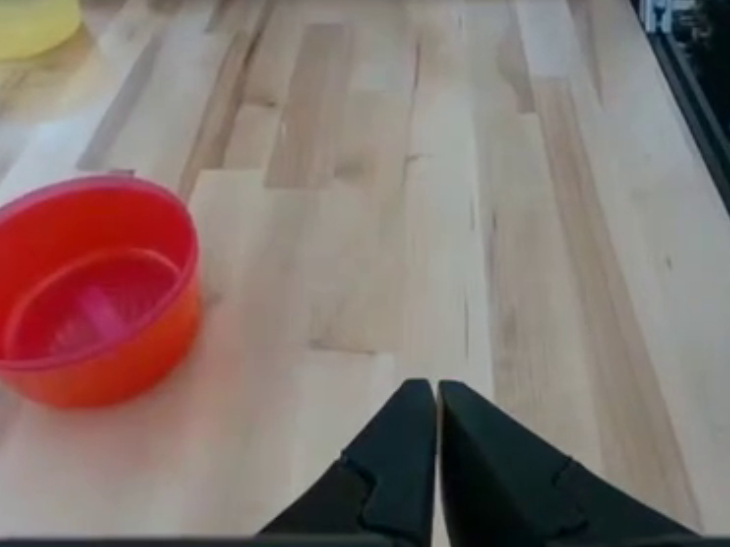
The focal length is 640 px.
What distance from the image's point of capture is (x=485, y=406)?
0.09 meters

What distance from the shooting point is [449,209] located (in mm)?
411

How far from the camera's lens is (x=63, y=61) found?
0.61 metres

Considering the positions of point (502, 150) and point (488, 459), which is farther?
point (502, 150)

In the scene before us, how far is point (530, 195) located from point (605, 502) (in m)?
0.37

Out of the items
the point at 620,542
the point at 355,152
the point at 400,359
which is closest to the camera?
the point at 620,542

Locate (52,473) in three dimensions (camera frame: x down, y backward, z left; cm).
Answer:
(9.9, -31.3, 15.5)

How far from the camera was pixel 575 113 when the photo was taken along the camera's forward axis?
47.0 cm

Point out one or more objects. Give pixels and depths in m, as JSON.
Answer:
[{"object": "red bowl", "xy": [71, 292], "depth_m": 0.367}]

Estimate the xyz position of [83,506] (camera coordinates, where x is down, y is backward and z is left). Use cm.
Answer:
(11.1, -29.9, 13.3)

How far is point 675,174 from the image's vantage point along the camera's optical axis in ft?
1.36

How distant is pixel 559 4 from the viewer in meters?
0.59

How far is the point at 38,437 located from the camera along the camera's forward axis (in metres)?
0.33

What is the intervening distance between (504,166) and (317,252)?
0.471 ft

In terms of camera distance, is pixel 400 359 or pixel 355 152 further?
pixel 355 152

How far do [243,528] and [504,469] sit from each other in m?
0.24

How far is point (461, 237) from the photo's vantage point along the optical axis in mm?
393

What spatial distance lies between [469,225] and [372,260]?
66 millimetres
